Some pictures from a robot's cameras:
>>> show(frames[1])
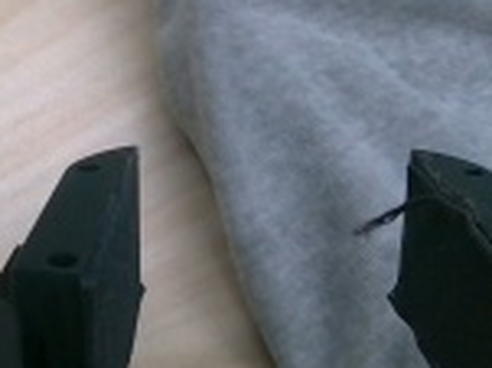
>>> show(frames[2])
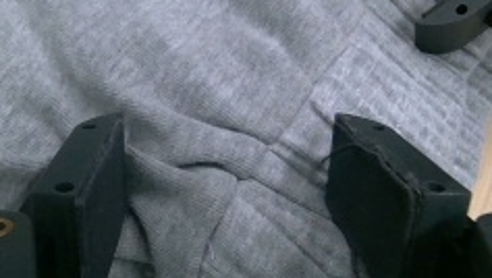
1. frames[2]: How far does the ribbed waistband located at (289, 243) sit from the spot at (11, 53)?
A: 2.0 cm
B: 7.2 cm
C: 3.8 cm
B
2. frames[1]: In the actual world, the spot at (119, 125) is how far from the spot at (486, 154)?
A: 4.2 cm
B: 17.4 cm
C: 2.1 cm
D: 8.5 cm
D
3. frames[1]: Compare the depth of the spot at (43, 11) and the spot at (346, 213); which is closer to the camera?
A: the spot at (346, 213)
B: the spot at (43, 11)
A
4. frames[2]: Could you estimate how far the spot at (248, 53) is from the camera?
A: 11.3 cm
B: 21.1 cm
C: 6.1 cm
A
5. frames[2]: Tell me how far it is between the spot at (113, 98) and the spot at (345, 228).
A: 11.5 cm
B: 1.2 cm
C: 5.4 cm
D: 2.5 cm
C
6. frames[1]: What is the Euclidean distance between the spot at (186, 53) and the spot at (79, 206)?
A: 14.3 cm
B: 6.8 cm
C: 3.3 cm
B
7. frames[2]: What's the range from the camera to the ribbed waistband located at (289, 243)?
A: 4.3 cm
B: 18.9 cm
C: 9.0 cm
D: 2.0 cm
C
